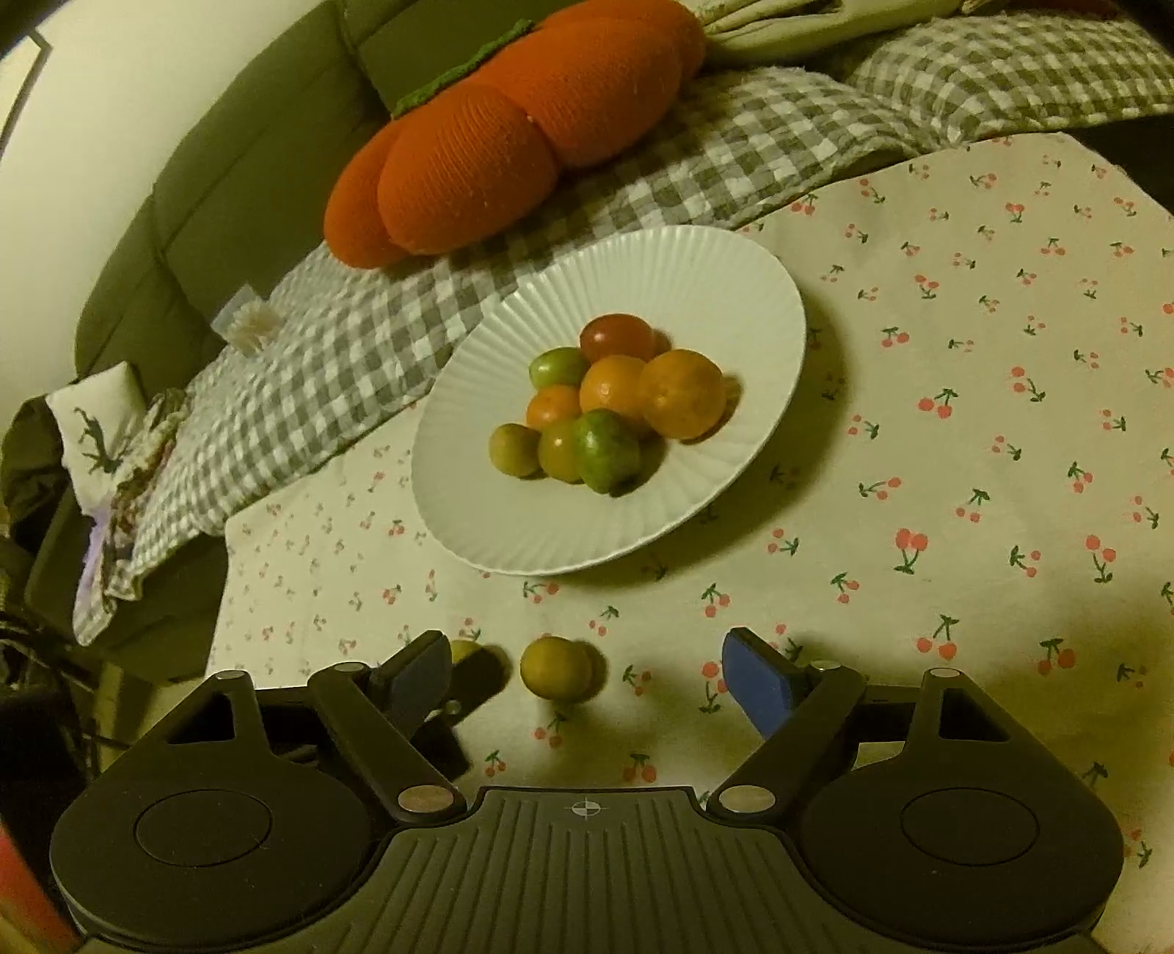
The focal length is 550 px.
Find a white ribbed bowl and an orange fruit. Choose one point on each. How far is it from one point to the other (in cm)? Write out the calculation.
White ribbed bowl: at (723, 299), depth ~ 25.0 cm
Orange fruit: at (682, 389), depth ~ 20.6 cm
Difference across the image ~ 6.4 cm
Depth difference = 25.0 - 20.6 = 4.4 cm
Distance = sqrt(difference across the image**2 + depth difference**2) = sqrt(6.4**2 + 4.4**2) = 7.8 cm
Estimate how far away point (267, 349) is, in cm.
54.8
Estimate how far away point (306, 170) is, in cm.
69.5
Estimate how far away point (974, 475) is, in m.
0.170
